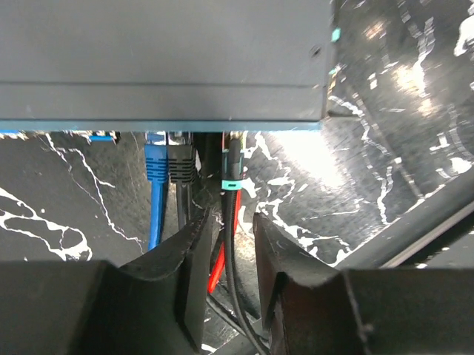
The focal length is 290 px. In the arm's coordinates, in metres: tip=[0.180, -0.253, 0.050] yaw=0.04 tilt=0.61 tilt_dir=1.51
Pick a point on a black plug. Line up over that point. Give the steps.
Black plug: pixel (231, 151)
Going straight down, the gripper lands at: (233, 210)
Gap right in the image ≈ -0.002 m
Gap up in the image ≈ 0.034 m
Image right, in the arm's axes = (cos(yaw), sin(yaw)) = (cos(0.04), sin(0.04)) = (0.999, 0.040)
Image up, in the arm's axes = (-sin(yaw), cos(yaw)) = (-0.040, 0.999)
Move = gap right × image right + gap up × image up = -0.002 × (0.999, 0.040) + 0.034 × (-0.040, 0.999) = (-0.003, 0.034) m
Goal = tip + move = (0.180, -0.253) + (-0.003, 0.034) = (0.177, -0.219) m
Distance to move = √((-0.003)² + 0.034²) = 0.034 m
Already lined up (within 0.02 m)? 0.034 ≥ 0.02, so no
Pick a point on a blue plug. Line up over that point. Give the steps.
Blue plug: pixel (155, 161)
Going straight down, the gripper lands at: (233, 210)
Gap right in the image ≈ -0.042 m
Gap up in the image ≈ 0.026 m
Image right, in the arm's axes = (cos(yaw), sin(yaw)) = (cos(0.04), sin(0.04)) = (0.999, 0.040)
Image up, in the arm's axes = (-sin(yaw), cos(yaw)) = (-0.040, 0.999)
Move = gap right × image right + gap up × image up = -0.042 × (0.999, 0.040) + 0.026 × (-0.040, 0.999) = (-0.043, 0.024) m
Goal = tip + move = (0.180, -0.253) + (-0.043, 0.024) = (0.137, -0.229) m
Distance to move = √((-0.043)² + 0.024²) = 0.049 m
Already lined up (within 0.02 m)? 0.049 ≥ 0.02, so no
